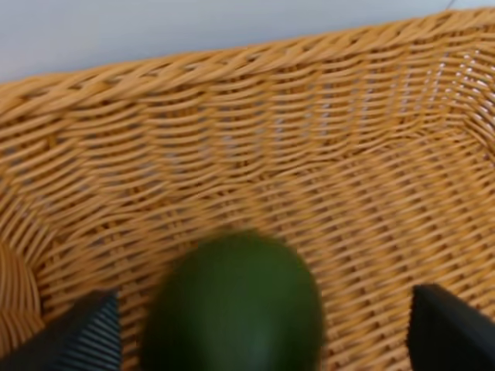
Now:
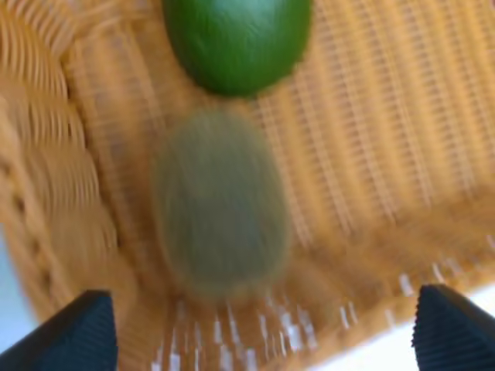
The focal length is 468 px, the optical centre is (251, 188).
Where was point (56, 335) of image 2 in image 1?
on the gripper
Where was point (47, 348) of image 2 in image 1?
on the gripper
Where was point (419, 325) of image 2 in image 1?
on the gripper
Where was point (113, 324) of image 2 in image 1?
on the gripper
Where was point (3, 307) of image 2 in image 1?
out of view
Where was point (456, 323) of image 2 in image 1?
on the gripper
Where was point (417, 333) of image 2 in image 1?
on the gripper
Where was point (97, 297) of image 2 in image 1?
on the gripper
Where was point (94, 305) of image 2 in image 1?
on the gripper
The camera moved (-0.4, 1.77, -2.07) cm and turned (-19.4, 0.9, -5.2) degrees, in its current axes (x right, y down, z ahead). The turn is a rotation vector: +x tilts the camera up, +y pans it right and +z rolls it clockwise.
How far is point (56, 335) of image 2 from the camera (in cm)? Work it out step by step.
Match in image 1: it moves with the camera, so can't triangulate
Depth ≈ 9.4 cm
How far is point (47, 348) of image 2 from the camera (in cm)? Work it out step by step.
Match in image 1: it moves with the camera, so can't triangulate
Depth ≈ 8.9 cm
